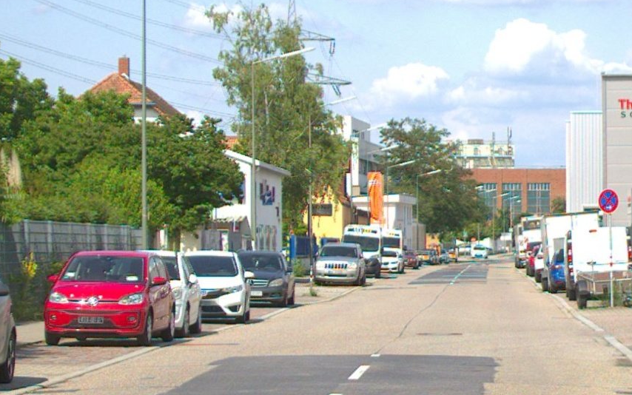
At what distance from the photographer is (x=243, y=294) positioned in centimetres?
5267

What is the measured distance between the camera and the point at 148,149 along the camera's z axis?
7972 centimetres

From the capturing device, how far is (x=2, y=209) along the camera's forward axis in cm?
4605

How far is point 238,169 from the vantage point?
260 ft

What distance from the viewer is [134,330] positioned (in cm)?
3902

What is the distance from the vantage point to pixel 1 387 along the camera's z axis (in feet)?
88.3

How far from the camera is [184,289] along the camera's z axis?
40.5m
